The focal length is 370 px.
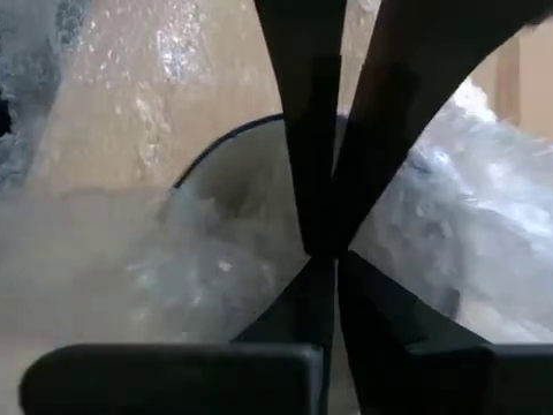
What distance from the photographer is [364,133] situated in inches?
2.89

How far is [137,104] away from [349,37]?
12.6 centimetres

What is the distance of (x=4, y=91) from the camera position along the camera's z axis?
221 millimetres

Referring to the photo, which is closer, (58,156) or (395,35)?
(395,35)

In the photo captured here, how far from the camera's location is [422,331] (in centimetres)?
6.0

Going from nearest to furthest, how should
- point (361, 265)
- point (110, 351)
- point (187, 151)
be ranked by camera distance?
1. point (110, 351)
2. point (361, 265)
3. point (187, 151)

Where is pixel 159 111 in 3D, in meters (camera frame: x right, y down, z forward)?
(-0.064, -0.053, 0.214)

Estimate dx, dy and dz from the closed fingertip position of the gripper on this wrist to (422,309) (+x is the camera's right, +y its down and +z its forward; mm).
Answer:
(6, 0, -40)

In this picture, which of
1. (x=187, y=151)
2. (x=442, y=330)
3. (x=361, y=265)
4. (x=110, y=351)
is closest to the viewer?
(x=110, y=351)

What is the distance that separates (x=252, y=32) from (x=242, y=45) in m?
0.01

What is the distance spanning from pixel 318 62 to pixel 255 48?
0.17 m

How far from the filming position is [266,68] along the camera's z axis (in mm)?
214

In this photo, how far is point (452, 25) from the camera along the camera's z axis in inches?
2.35

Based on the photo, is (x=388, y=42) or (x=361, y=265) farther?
(x=361, y=265)

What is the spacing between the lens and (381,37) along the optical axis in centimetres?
6.3

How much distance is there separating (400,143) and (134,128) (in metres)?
0.18

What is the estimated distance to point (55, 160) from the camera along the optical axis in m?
0.21

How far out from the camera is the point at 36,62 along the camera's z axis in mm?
225

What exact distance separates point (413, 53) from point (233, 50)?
0.17m

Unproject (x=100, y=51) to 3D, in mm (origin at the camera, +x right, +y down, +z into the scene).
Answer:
(-100, -90, 224)

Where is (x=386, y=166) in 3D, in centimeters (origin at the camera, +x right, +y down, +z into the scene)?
(2.3, -0.9, 7.7)

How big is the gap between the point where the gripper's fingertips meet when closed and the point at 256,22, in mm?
173

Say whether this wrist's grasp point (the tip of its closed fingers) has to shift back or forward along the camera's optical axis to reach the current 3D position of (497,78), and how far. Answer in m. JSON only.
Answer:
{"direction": "forward", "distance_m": 0.094}

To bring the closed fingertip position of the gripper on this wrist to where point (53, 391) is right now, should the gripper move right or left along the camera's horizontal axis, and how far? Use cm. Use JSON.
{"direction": "left", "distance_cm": 4.2}

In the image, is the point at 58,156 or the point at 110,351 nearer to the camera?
the point at 110,351

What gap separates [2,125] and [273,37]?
0.21 m

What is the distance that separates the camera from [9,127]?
217 millimetres
